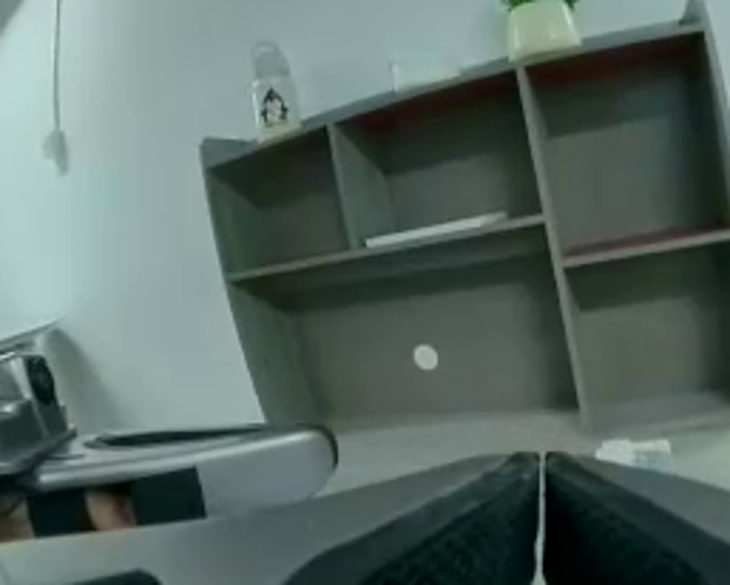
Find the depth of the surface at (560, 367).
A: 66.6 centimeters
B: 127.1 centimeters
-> A
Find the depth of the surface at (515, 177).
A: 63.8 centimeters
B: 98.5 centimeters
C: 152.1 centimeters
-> A
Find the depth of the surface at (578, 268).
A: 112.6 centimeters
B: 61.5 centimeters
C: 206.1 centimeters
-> B
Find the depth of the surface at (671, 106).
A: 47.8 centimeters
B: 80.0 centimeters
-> A
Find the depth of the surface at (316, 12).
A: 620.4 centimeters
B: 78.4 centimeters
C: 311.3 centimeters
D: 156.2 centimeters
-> B
